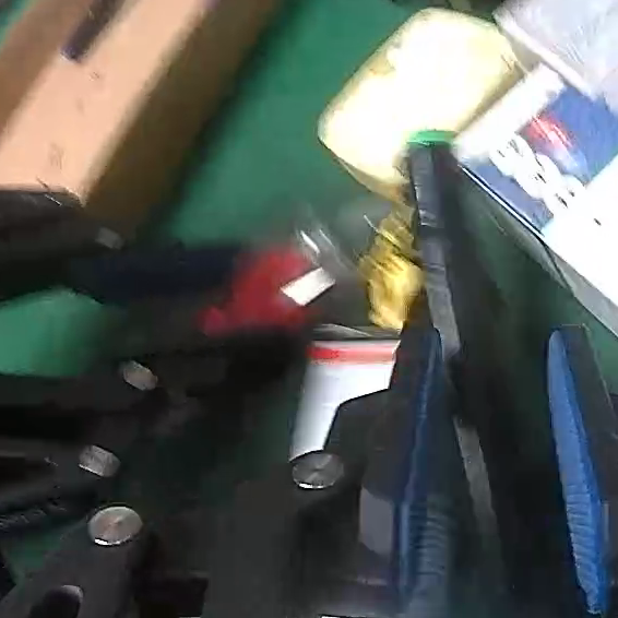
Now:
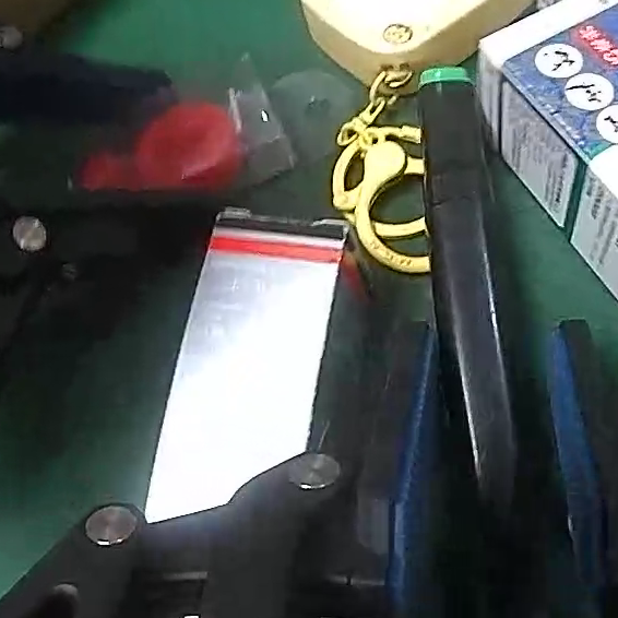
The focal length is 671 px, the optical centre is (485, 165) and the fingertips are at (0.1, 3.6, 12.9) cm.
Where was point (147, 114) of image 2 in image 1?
[238, 270]
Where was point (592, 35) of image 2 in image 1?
[539, 124]
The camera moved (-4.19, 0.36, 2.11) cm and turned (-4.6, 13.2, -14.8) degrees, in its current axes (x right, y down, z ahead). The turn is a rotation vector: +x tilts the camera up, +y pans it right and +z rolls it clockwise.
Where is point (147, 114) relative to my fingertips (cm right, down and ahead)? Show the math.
In image 1: (238, 270)
Lens distortion: large, but it has little effect on this depth
Corrected for the turn = (238, 270) rotated by (4.6, -13.2, 14.8) degrees = (31, 130)
Disparity in x = 31 - 147 = -116 px
Pixels from centre = 31 - 485 = -454 px
Depth = (focal length * move right - pixels from centre * move ahead) / disparity = (671 * (-4.19) - (-454) * 2.11) / (-116) = (-2811.49 - (-957.94)) / (-116) = -1853.55 / (-116) = 16.0 cm
Right of the camera ~ -8.9 cm
Down from the camera ~ -1.4 cm
From the fingertips = (right, down, depth) - fingertips = (-8.9, -1.4, 16.0) - (0.1, 3.6, 12.9) = (-9.0, -5.0, 3.1) cm
Would the fingertips close on that exact spot? no
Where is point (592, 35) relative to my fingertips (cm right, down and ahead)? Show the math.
In image 1: (539, 124)
Lens distortion: small
Corrected for the turn = (539, 124) rotated by (4.6, -13.2, 14.8) degrees = (401, 65)
Disparity in x = 401 - 592 = -191 px
Pixels from centre = 401 - 485 = -84 px
Depth = (focal length * move right - pixels from centre * move ahead) / disparity = (671 * (-4.19) - (-84) * 2.11) / (-191) = (-2811.49 - (-177.24)) / (-191) = -2634.25 / (-191) = 13.8 cm
Right of the camera = (x - centre x) * depth / focal length = (592 - 485) * 13.8 / 671 = 2.2 cm
Down from the camera = (y - centre y) * depth / focal length = (35 - 165) * 13.8 / 671 = -2.7 cm
From the fingertips = (right, down, depth) - fingertips = (2.2, -2.7, 13.8) - (0.1, 3.6, 12.9) = (2.1, -6.3, 0.9) cm
Would the fingertips close on that exact spot? no
